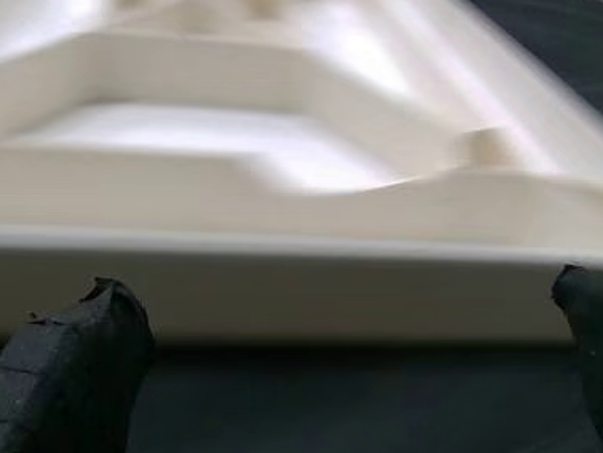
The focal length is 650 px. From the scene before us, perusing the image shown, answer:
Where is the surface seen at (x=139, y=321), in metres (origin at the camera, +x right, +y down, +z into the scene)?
(-0.024, 0.014, 0.097)

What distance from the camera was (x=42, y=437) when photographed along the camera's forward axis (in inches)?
2.55

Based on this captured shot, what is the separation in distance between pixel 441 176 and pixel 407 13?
9.69 inches

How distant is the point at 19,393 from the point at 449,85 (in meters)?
0.276

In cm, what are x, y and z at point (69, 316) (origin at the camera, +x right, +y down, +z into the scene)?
(-2.9, 1.1, 8.2)

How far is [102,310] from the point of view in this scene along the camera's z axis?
8.4 cm

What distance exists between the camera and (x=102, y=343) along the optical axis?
0.081m

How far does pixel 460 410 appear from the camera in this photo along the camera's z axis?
0.556ft

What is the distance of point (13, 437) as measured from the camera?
61 millimetres

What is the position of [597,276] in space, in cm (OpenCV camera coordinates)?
(4.4, 0.7, 9.5)

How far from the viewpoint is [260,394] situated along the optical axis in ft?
0.528

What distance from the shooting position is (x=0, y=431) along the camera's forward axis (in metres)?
0.061

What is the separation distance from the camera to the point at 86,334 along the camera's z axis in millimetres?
78

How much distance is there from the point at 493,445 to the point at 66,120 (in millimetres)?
191

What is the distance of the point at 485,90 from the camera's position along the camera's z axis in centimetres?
30.2
